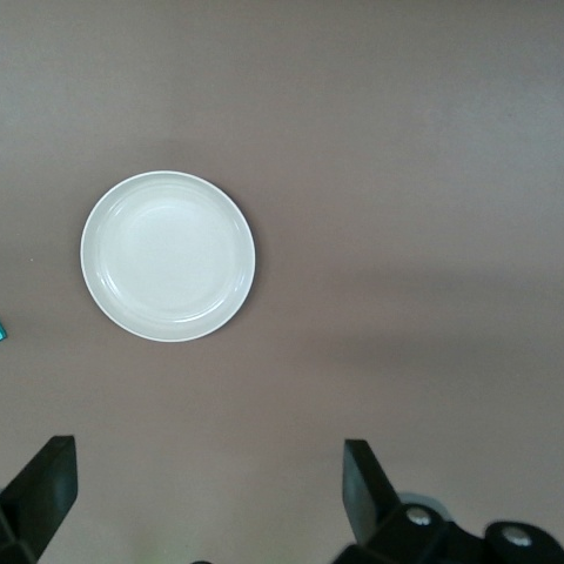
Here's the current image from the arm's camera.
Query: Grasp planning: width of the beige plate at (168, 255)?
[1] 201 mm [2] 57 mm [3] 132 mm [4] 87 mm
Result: 1
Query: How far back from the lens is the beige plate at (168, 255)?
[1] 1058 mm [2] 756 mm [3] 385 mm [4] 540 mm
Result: 4
